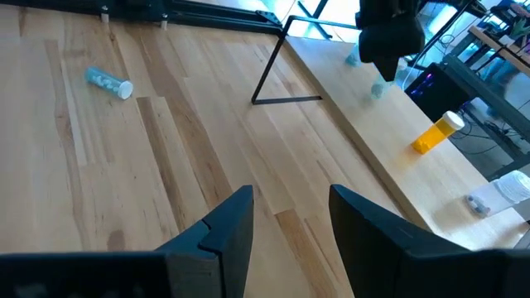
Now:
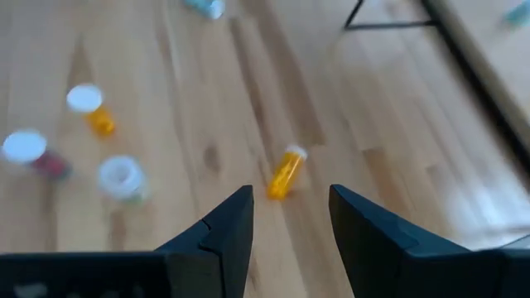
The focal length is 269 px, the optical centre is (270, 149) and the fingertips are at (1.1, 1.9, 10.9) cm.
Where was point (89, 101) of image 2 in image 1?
out of view
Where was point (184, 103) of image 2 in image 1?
[86, 186]
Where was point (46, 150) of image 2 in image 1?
out of view
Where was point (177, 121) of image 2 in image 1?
[77, 206]
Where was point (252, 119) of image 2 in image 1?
[164, 195]
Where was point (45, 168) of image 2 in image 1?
out of view
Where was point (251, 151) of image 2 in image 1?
[163, 230]
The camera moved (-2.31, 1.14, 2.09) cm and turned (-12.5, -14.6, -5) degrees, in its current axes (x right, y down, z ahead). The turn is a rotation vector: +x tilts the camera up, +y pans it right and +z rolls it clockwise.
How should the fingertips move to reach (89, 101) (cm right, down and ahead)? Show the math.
Match in image 1: out of view, so can't triangulate
Depth by eye ~ 24.5 cm
Right of the camera ~ -16.7 cm
Down from the camera ~ -4.5 cm
From the fingertips = (right, down, depth) - fingertips = (-16.7, -4.5, 24.5) - (1.1, 1.9, 10.9) = (-17.8, -6.4, 13.6) cm
Between the fingers? no
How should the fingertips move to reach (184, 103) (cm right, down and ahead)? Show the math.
Match in image 1: (86, 186)
Lens distortion: small, but the shift is too small to rely on once the turn is undone
Depth by eye ~ 33.3 cm
Right of the camera = (x - centre x) * depth / focal length = (184 - 270) * 33.3 / 269 = -10.6 cm
Down from the camera = (y - centre y) * depth / focal length = (103 - 149) * 33.3 / 269 = -5.7 cm
From the fingertips = (right, down, depth) - fingertips = (-10.6, -5.7, 33.3) - (1.1, 1.9, 10.9) = (-11.7, -7.6, 22.4) cm
Between the fingers? no
